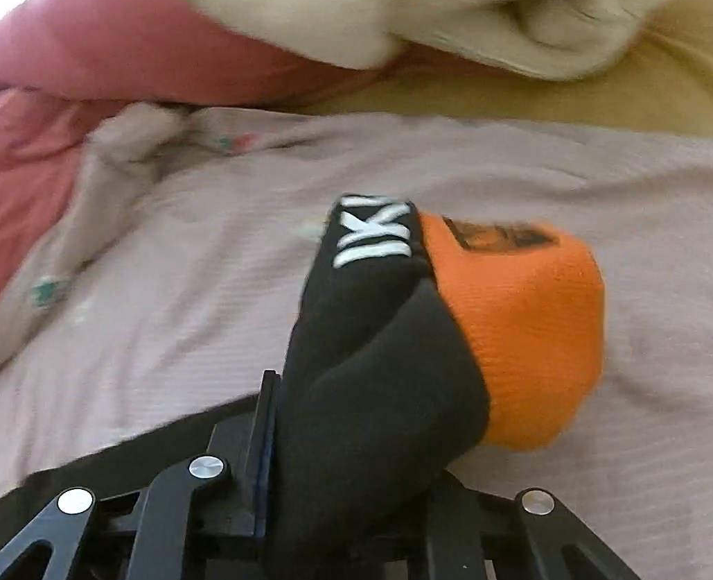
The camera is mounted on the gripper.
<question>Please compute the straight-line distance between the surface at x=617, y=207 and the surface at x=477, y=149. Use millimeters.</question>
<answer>roughly 83 mm</answer>
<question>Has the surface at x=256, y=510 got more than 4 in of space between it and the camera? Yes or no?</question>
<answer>no</answer>
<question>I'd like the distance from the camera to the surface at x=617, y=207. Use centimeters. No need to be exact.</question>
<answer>roughly 16 cm</answer>
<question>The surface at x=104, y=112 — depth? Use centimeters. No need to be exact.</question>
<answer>roughly 39 cm</answer>
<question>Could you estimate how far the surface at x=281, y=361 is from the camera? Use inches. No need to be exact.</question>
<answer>roughly 8 in</answer>
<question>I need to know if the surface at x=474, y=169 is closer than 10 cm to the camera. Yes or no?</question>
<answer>no</answer>
